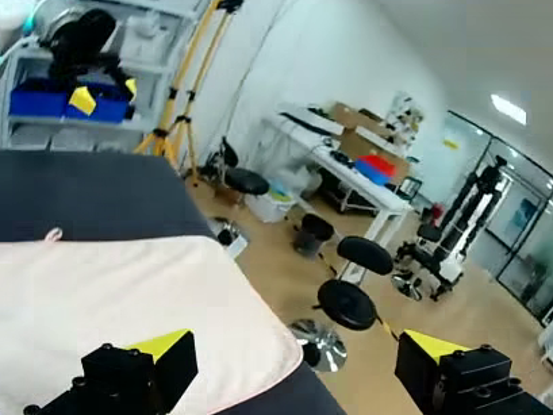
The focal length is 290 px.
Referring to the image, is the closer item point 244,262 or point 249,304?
point 249,304

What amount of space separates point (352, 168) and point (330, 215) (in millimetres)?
1020

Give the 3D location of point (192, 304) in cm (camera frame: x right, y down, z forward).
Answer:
(-13.7, 15.2, 42.3)

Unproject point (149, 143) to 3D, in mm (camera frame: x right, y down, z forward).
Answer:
(-833, -430, 1710)

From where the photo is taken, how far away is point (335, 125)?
7.616ft

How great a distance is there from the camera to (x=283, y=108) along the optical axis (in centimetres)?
252.0

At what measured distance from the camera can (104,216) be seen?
0.52m

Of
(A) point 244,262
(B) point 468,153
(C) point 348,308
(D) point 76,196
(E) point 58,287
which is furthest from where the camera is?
(B) point 468,153

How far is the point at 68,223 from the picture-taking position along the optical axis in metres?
0.46

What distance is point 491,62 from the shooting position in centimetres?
201.1

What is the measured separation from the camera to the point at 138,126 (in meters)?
1.64

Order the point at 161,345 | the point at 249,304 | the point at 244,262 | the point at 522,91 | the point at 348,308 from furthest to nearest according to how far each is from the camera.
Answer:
the point at 522,91 → the point at 244,262 → the point at 348,308 → the point at 249,304 → the point at 161,345

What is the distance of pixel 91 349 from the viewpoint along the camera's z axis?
279mm

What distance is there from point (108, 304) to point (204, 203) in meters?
1.85

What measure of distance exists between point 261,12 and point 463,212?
2.45 metres

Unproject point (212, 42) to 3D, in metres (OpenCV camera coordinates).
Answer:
(-0.438, -1.106, 1.643)

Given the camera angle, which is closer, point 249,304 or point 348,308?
point 249,304

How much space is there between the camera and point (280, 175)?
2780 millimetres

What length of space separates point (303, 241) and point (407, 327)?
1.00m

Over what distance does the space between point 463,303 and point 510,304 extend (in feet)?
4.93

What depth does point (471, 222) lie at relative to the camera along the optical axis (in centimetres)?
219.0

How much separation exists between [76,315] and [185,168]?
2084 mm

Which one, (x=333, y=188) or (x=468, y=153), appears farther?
(x=468, y=153)
